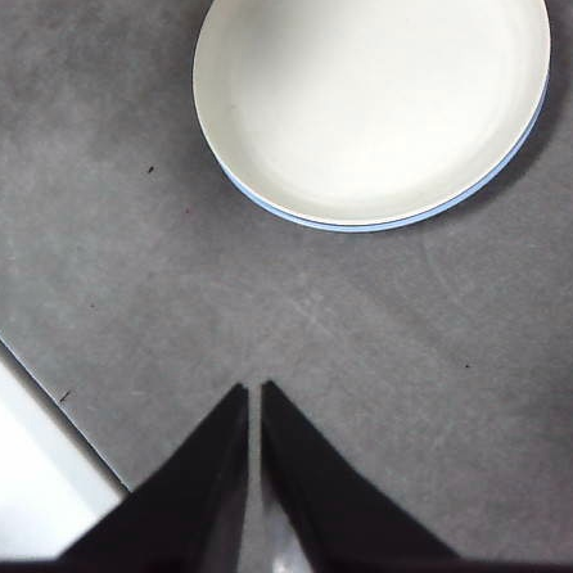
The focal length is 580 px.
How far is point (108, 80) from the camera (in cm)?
42.3
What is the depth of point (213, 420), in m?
0.103
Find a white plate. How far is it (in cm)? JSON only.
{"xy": [368, 88], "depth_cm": 35.7}
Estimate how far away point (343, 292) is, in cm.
33.4
